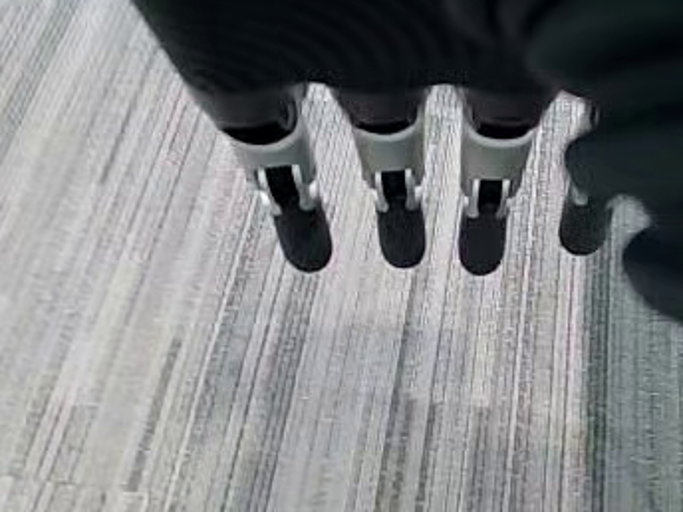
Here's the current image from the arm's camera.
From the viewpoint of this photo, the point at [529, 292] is 58.0 cm away.
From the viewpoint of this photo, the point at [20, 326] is 62.1 cm away.
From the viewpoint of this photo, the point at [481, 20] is 6.8 cm away.
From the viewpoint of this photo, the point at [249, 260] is 62.9 cm away.
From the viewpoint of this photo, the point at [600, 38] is 5.7 cm away.
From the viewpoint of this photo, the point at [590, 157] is 6.7 cm away.
